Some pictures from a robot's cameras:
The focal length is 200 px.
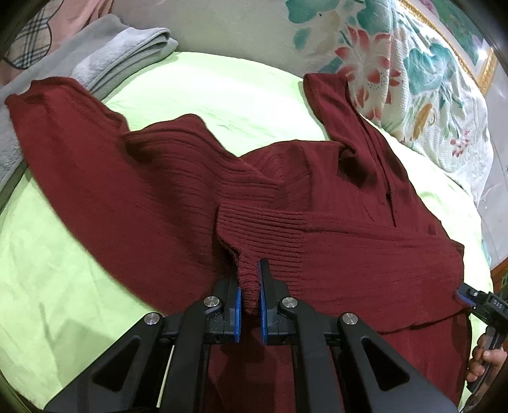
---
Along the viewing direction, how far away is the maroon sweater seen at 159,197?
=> 14.1 cm
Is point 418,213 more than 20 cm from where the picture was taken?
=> yes
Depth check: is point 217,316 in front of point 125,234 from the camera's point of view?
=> yes
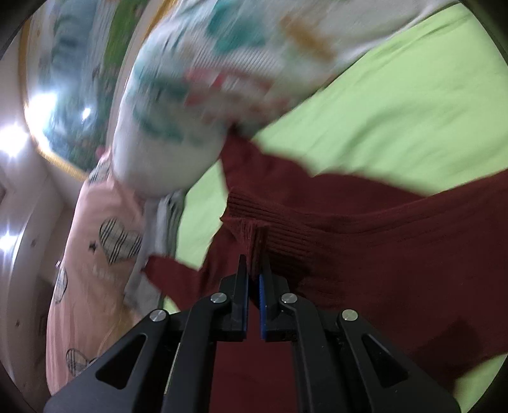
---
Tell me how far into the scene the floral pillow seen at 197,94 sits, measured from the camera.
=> 36.5 cm
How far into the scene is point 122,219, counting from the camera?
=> 69.7 cm
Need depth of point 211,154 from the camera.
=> 52.0 cm
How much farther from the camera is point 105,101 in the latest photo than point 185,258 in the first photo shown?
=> 46.8 cm
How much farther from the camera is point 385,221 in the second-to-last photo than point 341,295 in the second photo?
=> 8.8 cm
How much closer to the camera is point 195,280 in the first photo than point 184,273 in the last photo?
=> 30.4 cm
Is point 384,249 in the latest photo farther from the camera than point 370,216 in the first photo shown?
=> no
